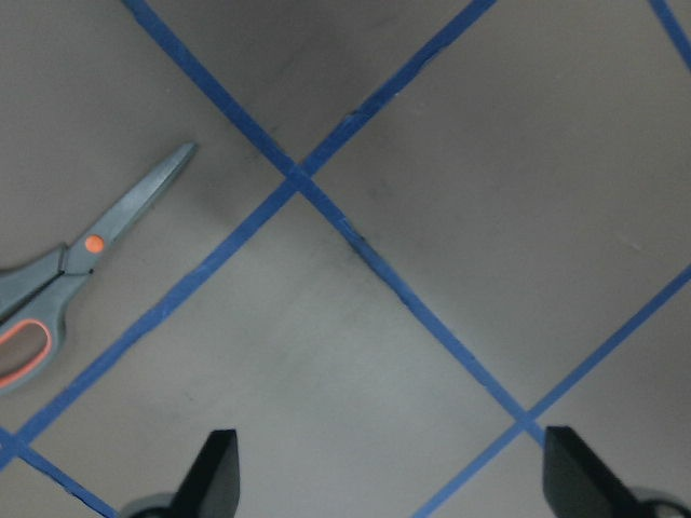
(1) Find the offset of the scissors from the fingertip point, expressed in the gripper frame. Answer in m. Number only. Use signs: + is right and up and forward.
Solution: (-0.193, 0.026, 0.132)
